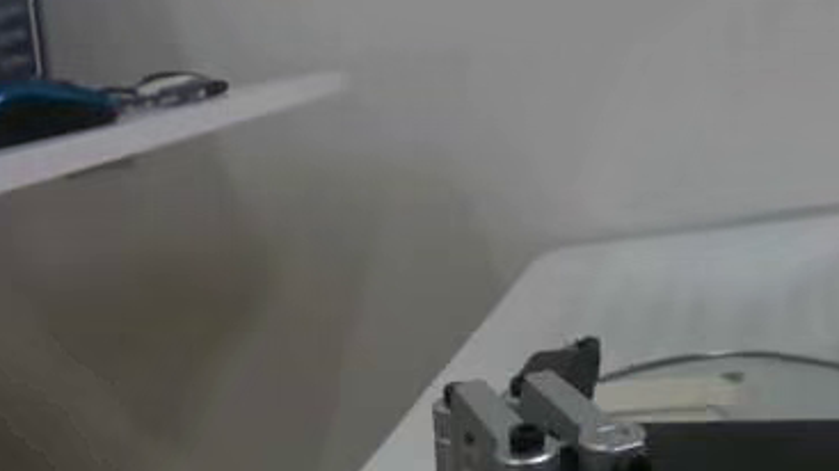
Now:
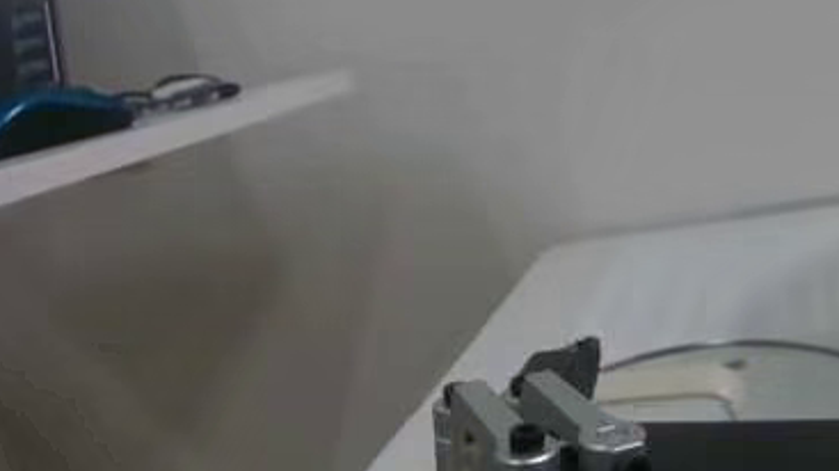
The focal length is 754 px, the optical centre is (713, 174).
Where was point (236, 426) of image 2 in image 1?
[220, 429]
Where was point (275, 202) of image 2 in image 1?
[264, 201]
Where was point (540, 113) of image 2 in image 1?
[536, 114]
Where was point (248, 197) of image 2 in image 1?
[236, 196]
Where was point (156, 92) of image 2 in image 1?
[141, 88]
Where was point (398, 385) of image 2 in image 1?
[387, 389]
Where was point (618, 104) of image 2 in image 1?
[615, 106]
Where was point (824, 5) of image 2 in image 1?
[824, 10]
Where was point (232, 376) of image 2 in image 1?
[216, 378]
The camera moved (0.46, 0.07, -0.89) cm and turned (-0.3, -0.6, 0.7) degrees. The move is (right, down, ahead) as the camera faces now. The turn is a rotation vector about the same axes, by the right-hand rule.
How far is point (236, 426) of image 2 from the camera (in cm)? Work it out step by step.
In image 1: (220, 429)
Lens distortion: small
With the camera's turn undone = (220, 429) rotated by (0.3, 0.6, -0.7) degrees = (235, 429)
Disparity in y = 429 - 426 = 3 px, too small to triangulate
Depth by eye: about 87.4 cm
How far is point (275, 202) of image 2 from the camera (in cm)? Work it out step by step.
In image 1: (264, 201)
Lens distortion: small
With the camera's turn undone = (264, 201) rotated by (0.3, 0.6, -0.7) degrees = (275, 202)
Disparity in x = 275 - 275 = 0 px, too small to triangulate
Depth by eye: about 78.2 cm
